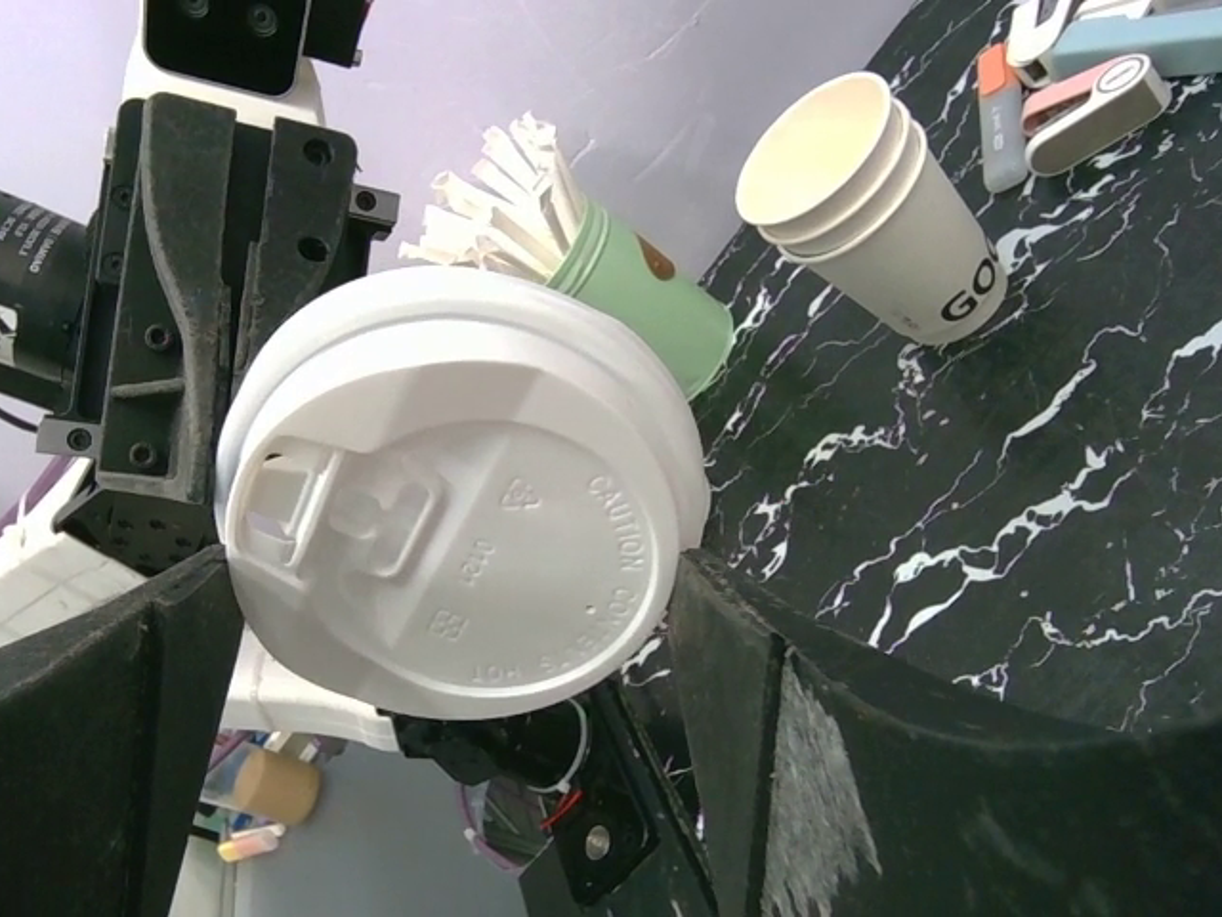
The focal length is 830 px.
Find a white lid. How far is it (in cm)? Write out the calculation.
Location: (463, 488)
Endpoints: (240, 392), (664, 599)
Apparent size = sqrt((664 - 240)^2 + (599 - 392)^2) = 472 px
Physical size ≈ 7.8 cm
Depth = focal length * physical size / apparent size = 830 * 7.8 / 472 = 13.7 cm
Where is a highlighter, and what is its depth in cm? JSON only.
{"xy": [997, 81], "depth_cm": 51.1}
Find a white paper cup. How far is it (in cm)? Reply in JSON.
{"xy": [919, 268], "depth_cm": 42.3}
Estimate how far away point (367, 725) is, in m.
0.48
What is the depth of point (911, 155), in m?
0.39
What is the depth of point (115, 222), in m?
0.21
